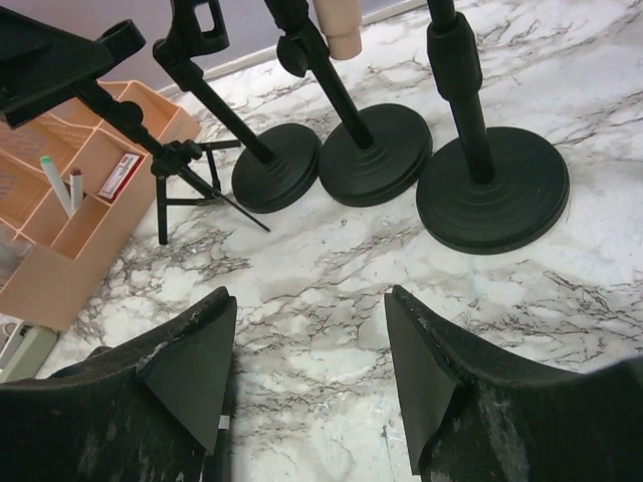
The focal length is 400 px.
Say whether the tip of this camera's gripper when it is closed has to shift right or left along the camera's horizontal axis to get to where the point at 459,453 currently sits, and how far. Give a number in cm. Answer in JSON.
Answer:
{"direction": "right", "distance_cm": 2.9}

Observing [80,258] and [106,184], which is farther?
[106,184]

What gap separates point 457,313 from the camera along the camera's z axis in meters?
0.28

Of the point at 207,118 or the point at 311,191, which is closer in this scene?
the point at 311,191

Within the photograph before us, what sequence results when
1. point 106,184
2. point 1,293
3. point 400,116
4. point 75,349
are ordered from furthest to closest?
point 106,184, point 75,349, point 1,293, point 400,116

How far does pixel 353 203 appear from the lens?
1.182 ft

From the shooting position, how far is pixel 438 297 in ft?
0.95

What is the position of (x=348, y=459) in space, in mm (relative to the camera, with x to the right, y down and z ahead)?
(16, 146, 265)

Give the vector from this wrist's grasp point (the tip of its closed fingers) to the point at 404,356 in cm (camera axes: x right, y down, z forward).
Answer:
(2.8, 1.2, -3.9)

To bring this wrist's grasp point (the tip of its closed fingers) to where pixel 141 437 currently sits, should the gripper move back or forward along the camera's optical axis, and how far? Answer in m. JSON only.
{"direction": "back", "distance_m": 0.077}

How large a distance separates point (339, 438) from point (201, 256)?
0.817 ft

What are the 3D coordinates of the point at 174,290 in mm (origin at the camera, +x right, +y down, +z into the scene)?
(-164, 51, 429)

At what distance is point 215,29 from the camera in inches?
12.63

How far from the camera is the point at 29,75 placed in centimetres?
24.2

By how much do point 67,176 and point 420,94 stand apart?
1.446 feet

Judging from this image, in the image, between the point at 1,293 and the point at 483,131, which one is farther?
the point at 1,293

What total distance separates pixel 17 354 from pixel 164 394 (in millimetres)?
518

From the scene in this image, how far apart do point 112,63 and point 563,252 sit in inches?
13.44

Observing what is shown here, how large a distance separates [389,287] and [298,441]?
13.3 centimetres

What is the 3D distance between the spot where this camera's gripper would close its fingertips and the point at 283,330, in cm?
19.9

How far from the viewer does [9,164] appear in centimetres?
65.5

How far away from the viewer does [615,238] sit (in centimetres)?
25.2

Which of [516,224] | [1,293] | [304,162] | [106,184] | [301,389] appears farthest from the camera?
[106,184]

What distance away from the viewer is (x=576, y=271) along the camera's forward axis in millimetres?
254

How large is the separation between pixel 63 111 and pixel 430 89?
654mm

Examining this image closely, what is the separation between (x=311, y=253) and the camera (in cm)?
36.3

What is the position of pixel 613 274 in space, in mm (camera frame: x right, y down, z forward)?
(180, 19, 243)
